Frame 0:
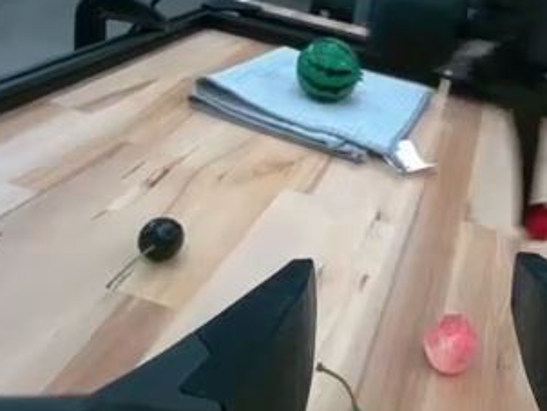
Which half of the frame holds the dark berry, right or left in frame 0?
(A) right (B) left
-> B
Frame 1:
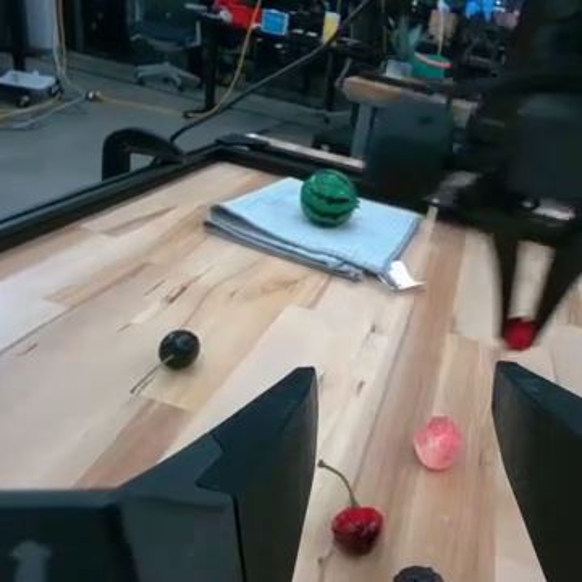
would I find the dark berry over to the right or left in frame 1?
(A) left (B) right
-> A
